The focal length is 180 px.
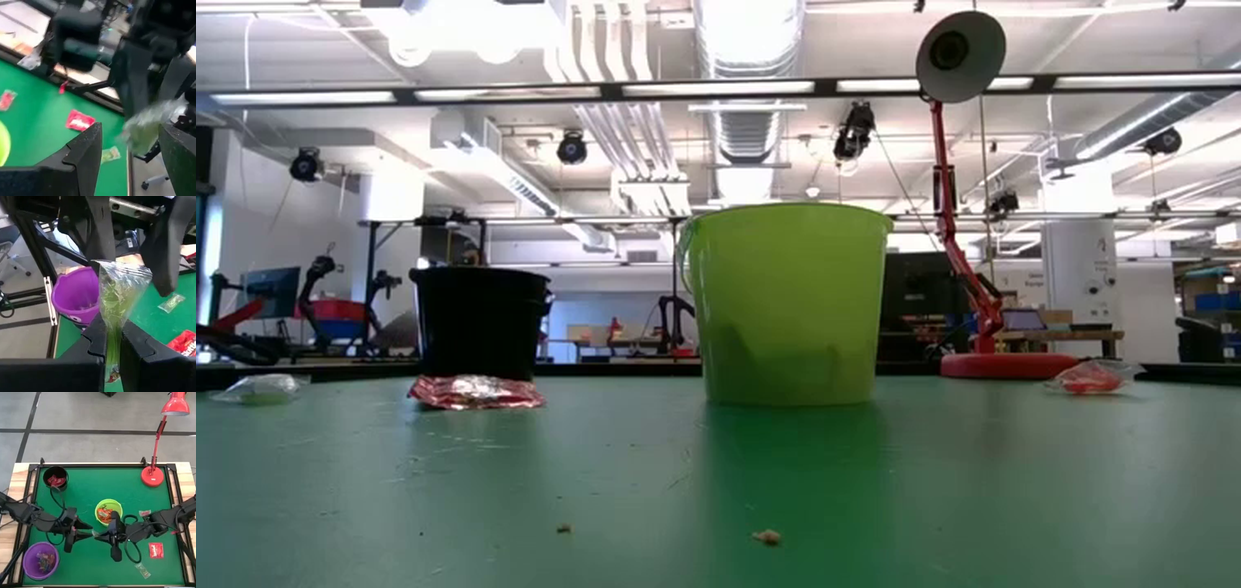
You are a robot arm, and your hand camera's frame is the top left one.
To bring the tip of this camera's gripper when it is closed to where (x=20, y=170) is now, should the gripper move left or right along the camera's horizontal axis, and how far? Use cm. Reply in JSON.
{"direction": "left", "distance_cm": 3.7}

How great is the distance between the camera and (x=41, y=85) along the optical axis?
24.45 inches

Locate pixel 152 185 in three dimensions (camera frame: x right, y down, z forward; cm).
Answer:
(49.3, 80.1, 154.8)

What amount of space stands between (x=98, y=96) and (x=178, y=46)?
22.00 inches

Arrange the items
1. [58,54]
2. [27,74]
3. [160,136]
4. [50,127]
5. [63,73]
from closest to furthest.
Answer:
[160,136], [58,54], [50,127], [27,74], [63,73]

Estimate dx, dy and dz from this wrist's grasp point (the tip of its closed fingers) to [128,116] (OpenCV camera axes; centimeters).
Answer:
(0.4, -0.5, 3.5)

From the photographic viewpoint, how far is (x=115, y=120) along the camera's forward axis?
66.1 cm

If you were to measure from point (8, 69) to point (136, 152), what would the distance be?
0.601 meters

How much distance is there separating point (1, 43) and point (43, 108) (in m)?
0.332

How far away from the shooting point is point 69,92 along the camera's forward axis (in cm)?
66.1

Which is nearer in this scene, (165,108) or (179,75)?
(165,108)

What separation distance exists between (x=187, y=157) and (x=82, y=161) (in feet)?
0.141

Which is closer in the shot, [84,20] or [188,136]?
[188,136]

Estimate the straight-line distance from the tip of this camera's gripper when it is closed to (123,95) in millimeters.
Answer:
53

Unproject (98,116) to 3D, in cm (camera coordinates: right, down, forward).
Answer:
(0.3, 6.5, 63.4)

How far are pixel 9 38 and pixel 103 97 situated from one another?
448mm

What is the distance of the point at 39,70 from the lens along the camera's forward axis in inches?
25.25

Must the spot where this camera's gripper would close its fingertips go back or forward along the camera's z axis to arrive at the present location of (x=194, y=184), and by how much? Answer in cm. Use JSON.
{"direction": "back", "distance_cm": 4.3}

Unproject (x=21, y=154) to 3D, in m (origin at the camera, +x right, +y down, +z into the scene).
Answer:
(-0.173, 0.128, 0.417)

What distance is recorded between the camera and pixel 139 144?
113 millimetres

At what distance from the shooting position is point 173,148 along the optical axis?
0.270 feet

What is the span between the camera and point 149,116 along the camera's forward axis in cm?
11.1

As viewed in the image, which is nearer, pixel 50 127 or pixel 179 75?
pixel 179 75

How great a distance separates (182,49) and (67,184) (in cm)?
15.7

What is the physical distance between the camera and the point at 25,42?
785mm

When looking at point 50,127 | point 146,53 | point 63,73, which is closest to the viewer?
point 146,53

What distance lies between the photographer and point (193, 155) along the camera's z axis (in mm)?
65
